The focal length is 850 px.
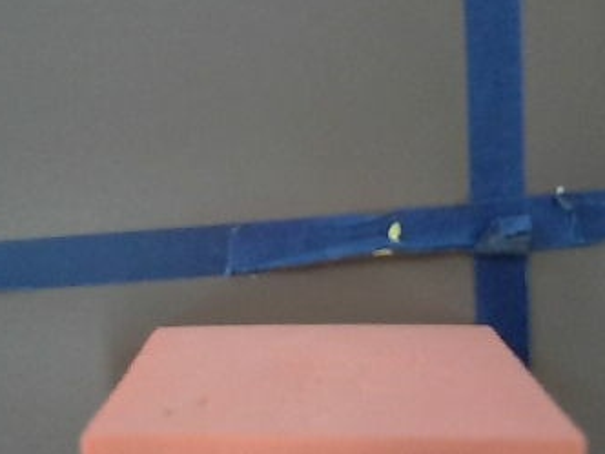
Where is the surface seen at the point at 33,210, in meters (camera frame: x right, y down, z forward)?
(-0.052, -0.003, 0.160)

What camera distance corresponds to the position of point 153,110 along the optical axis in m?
0.158

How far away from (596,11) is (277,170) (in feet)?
0.208

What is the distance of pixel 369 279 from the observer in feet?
0.526

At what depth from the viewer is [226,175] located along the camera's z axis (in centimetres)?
15.9

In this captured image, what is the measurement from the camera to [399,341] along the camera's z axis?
0.490 feet

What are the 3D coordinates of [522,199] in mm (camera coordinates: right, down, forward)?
(40, -5, 158)

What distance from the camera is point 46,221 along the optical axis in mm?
160

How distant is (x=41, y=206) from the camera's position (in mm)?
160

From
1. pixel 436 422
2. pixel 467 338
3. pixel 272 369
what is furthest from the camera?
pixel 467 338

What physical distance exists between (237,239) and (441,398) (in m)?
0.056

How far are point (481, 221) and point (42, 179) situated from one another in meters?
0.083

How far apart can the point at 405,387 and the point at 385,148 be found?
5.1cm

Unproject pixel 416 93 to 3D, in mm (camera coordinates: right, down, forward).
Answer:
(21, -24, 156)

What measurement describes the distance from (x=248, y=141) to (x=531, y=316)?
0.203 feet

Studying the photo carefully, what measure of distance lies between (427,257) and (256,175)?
0.116 feet

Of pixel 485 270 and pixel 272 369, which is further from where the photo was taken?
pixel 485 270

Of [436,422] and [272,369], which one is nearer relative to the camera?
[436,422]

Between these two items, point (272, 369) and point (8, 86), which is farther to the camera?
point (8, 86)

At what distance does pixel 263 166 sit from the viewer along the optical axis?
15.8 cm

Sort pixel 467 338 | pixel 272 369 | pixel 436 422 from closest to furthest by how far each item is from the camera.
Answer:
pixel 436 422, pixel 272 369, pixel 467 338

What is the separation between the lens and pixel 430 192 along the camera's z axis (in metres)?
0.158

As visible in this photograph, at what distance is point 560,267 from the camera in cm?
16.0
